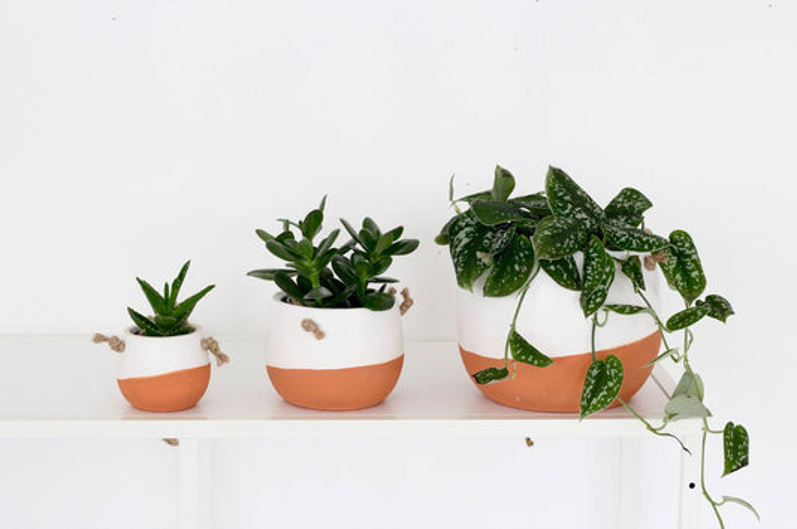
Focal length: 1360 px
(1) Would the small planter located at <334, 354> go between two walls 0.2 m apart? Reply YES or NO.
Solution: YES.
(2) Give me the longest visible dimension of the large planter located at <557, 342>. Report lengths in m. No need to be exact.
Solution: 0.2
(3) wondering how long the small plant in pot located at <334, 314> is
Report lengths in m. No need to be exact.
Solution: 0.2
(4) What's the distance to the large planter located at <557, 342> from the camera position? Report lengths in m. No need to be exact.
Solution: 1.3
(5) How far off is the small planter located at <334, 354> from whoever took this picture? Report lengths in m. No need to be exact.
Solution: 1.3
